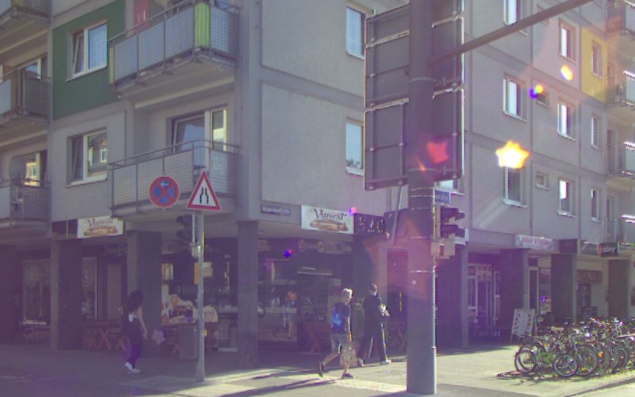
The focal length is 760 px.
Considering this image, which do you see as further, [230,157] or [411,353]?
[230,157]

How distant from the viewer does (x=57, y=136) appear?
67.5ft

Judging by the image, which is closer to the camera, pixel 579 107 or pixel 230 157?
pixel 230 157

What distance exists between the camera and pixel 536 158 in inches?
1077

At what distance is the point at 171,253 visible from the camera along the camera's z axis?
21.9m

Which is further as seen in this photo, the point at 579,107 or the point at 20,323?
the point at 579,107

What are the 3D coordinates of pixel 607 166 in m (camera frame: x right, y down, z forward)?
(11.43, -1.11, 32.63)

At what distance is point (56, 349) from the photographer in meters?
19.8

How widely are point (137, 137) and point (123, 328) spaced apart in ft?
16.8

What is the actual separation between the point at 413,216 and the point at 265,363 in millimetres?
5087

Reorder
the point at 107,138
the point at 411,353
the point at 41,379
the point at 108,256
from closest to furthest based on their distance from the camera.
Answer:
the point at 411,353 → the point at 41,379 → the point at 107,138 → the point at 108,256

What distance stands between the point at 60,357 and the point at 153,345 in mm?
2308

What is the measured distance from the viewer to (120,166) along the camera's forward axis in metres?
17.6

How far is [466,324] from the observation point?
2322 cm

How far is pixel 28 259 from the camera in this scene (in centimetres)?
2596

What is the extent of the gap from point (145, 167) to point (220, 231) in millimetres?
3914

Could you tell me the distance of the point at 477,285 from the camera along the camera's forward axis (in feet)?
95.7

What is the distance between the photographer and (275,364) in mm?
16080

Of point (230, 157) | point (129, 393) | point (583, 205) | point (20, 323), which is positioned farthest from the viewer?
point (583, 205)

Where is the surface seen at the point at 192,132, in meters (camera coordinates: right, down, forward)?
(-3.05, -1.55, 18.46)

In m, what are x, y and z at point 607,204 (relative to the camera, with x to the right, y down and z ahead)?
(11.43, 0.32, 32.47)

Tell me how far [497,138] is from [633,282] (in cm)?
1401

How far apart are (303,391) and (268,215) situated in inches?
180
